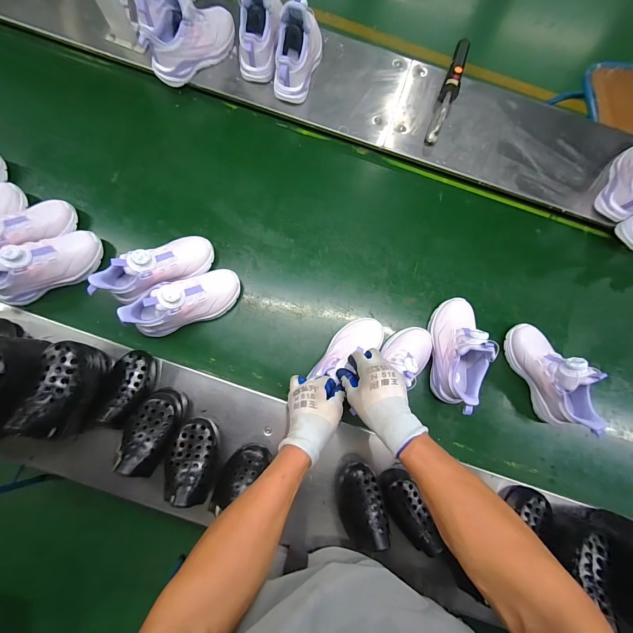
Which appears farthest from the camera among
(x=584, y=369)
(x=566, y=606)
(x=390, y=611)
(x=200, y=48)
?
(x=200, y=48)

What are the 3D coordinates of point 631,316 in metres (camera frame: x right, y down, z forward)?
(0.681, 0.001, 0.655)

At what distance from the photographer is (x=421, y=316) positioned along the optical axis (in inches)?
25.32

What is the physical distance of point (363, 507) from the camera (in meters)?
0.488

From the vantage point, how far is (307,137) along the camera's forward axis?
69.1cm

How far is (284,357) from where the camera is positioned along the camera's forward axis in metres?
0.611

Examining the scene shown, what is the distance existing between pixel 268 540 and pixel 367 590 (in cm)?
11.8

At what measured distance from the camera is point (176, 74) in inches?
25.74

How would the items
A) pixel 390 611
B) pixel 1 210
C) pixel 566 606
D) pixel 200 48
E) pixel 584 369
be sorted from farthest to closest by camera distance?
1. pixel 200 48
2. pixel 1 210
3. pixel 584 369
4. pixel 390 611
5. pixel 566 606

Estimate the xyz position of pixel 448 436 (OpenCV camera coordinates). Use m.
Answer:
(0.264, 0.241, 0.608)

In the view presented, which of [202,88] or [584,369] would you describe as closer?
[584,369]

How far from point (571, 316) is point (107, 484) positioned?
0.966 meters

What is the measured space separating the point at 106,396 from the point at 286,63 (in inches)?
28.63

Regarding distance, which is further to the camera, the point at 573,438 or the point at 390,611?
the point at 573,438

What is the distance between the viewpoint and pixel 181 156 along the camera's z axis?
674 millimetres

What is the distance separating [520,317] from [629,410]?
307mm

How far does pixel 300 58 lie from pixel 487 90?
44.5 cm

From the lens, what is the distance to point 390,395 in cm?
43.5

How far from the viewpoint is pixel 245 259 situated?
2.088 feet

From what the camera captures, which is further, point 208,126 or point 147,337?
point 208,126

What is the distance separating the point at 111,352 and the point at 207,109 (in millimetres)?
577

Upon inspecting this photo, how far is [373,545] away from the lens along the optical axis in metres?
0.461

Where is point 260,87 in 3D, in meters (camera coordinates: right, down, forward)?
(-0.126, -0.514, 0.683)
